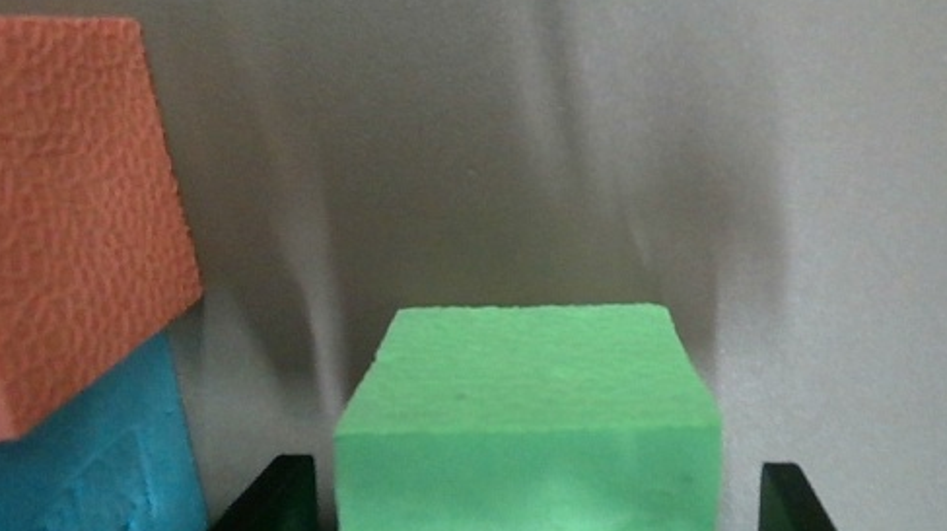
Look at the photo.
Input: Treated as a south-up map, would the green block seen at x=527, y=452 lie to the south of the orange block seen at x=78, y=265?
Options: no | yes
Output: no
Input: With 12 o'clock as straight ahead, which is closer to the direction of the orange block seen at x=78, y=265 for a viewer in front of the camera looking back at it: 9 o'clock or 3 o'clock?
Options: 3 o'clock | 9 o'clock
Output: 3 o'clock
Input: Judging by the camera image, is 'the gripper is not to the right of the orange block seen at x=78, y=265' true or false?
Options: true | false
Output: false
